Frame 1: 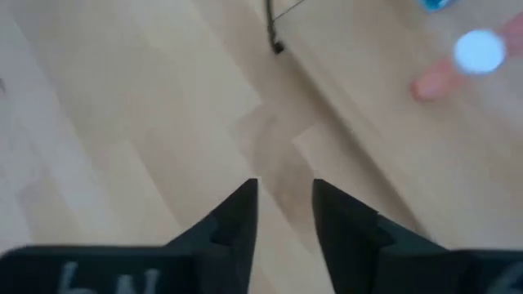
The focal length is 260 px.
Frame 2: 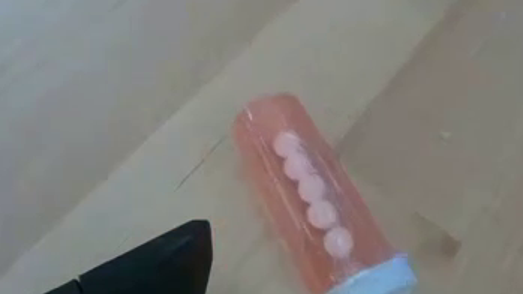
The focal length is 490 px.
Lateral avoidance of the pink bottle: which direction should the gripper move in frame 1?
left
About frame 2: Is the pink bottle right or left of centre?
right
